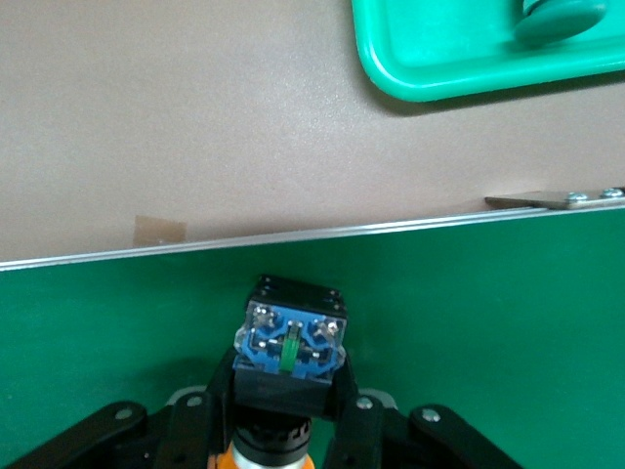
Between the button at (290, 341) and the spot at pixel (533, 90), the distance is 19.2cm.
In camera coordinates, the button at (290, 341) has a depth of 12.8cm.
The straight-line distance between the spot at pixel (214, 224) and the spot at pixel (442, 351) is 13.8cm.
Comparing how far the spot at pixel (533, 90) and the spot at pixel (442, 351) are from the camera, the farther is the spot at pixel (533, 90).
